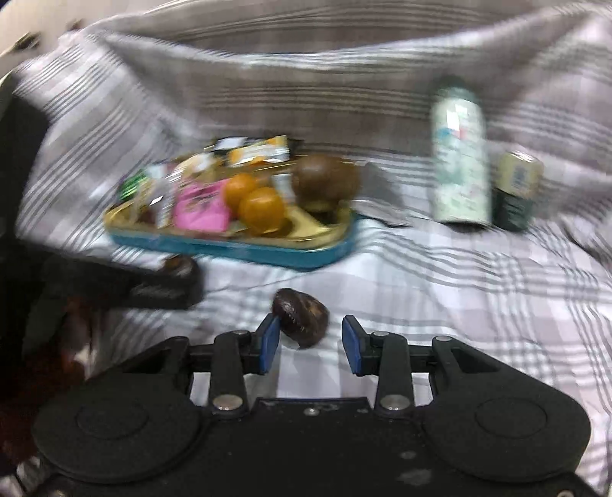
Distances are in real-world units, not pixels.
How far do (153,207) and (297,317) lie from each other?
0.210m

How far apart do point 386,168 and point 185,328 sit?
31.6 centimetres

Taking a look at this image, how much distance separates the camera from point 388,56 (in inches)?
10.50

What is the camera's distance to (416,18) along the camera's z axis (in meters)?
0.256

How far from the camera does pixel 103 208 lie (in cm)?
31.7

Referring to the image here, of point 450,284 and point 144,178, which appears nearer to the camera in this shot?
point 450,284

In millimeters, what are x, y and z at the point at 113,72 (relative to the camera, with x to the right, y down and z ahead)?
(-346, -311, 328)

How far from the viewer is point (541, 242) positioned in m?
0.260

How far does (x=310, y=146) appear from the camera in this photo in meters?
0.397

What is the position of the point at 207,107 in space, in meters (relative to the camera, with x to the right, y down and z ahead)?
(-0.168, -0.229, 0.389)

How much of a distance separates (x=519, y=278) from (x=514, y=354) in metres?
0.088

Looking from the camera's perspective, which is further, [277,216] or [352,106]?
[352,106]

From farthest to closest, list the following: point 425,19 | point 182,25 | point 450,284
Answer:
point 182,25 > point 425,19 > point 450,284

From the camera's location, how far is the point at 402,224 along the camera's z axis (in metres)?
0.284

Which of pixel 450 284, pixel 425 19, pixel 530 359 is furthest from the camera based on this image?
pixel 425 19

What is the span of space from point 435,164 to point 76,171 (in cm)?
47.6

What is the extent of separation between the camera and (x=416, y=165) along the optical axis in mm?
361

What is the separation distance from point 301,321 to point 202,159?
0.961ft

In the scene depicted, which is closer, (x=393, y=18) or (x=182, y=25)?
(x=393, y=18)

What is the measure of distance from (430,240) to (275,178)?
18.5 cm

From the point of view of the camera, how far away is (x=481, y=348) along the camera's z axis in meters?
0.166

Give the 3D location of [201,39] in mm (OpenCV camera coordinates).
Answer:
(-177, -337, 333)

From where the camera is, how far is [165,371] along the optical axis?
0.064m
